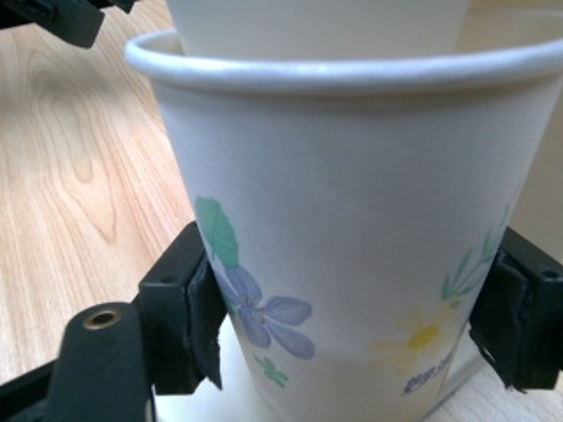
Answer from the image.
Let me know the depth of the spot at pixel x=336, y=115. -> 3.9 centimeters
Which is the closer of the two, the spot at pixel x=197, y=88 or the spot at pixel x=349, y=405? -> The spot at pixel x=197, y=88
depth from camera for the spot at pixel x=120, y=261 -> 16.5 centimeters
